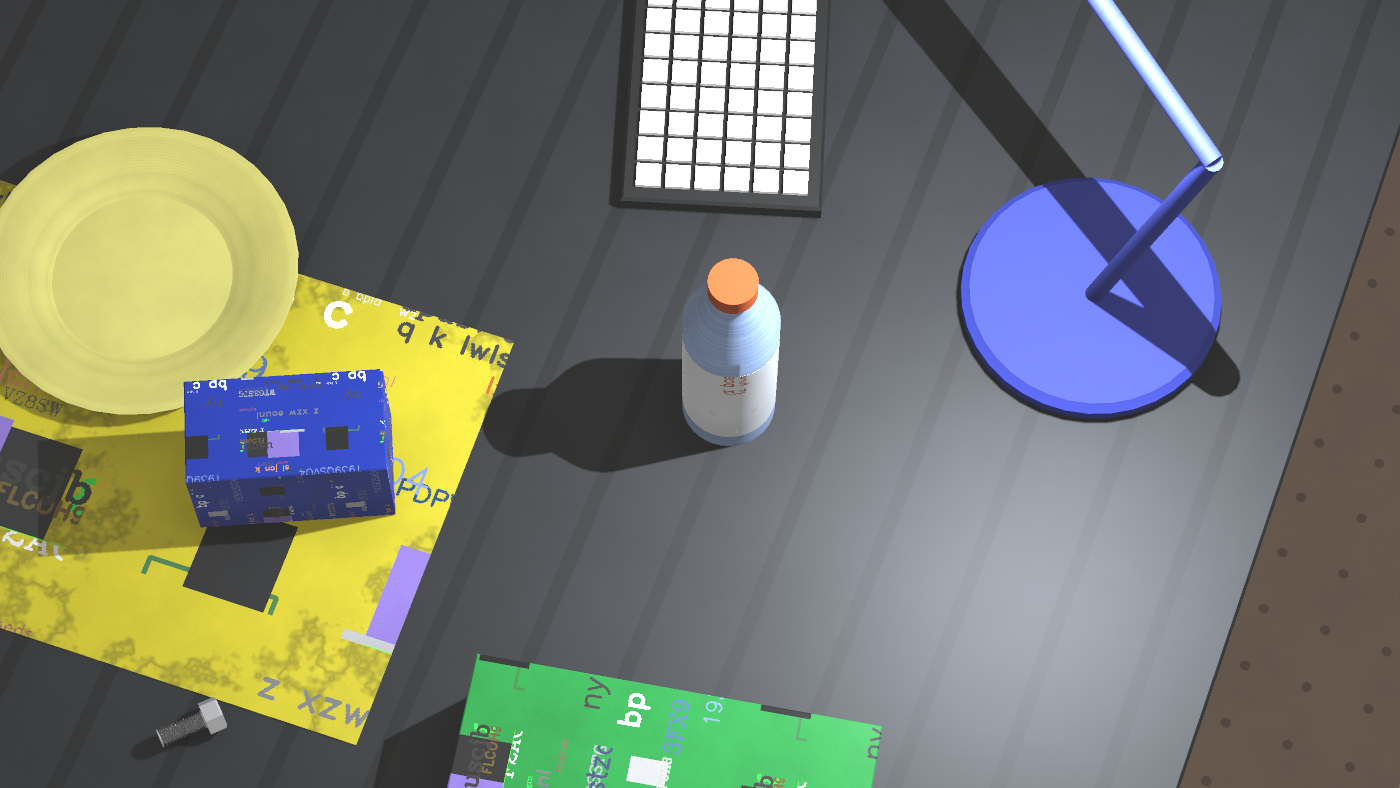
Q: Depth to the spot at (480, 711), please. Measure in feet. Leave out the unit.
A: 7
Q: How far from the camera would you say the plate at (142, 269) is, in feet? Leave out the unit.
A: 8
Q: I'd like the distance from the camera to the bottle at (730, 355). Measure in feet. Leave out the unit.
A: 7
